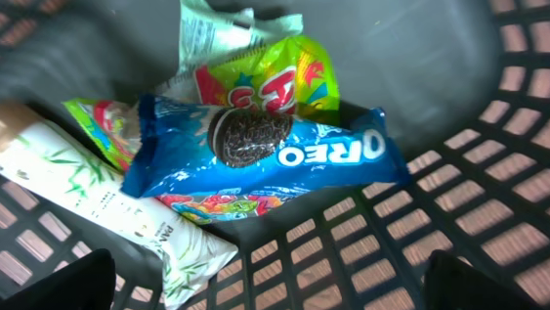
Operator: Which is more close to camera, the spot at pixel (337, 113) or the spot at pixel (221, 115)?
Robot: Between the spot at pixel (337, 113) and the spot at pixel (221, 115), the one closer to the camera is the spot at pixel (221, 115).
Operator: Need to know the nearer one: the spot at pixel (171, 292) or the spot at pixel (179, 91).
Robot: Measured from the camera, the closer of the spot at pixel (171, 292) and the spot at pixel (179, 91) is the spot at pixel (179, 91).
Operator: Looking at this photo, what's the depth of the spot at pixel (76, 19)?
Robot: From where the picture was taken, the spot at pixel (76, 19) is about 8.4 inches away.
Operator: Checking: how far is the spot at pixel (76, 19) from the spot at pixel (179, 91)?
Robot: The spot at pixel (76, 19) and the spot at pixel (179, 91) are 3.7 inches apart.
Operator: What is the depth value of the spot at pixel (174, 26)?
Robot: The spot at pixel (174, 26) appears at a camera distance of 8.8 inches.
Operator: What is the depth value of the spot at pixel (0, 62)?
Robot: The range from the camera to the spot at pixel (0, 62) is 8.3 inches.
